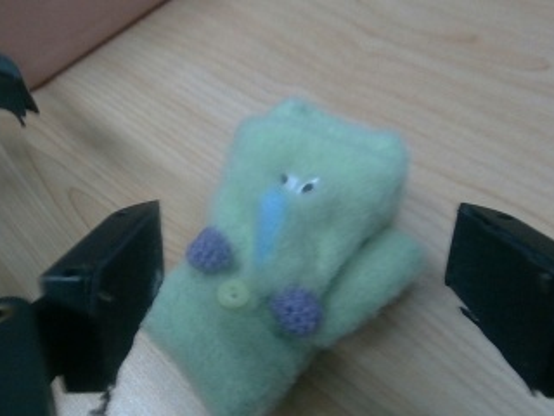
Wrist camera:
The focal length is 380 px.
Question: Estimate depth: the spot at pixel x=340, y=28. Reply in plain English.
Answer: Along the camera's viewing axis, the spot at pixel x=340, y=28 is 24 cm out.

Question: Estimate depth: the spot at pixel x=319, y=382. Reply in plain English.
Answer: Along the camera's viewing axis, the spot at pixel x=319, y=382 is 14 cm out.

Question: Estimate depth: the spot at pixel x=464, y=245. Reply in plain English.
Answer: Along the camera's viewing axis, the spot at pixel x=464, y=245 is 9 cm out.

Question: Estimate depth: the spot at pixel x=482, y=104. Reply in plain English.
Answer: Along the camera's viewing axis, the spot at pixel x=482, y=104 is 20 cm out.

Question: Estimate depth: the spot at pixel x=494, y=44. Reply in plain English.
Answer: Along the camera's viewing axis, the spot at pixel x=494, y=44 is 22 cm out.

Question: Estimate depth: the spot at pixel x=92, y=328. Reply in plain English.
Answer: Along the camera's viewing axis, the spot at pixel x=92, y=328 is 7 cm out.

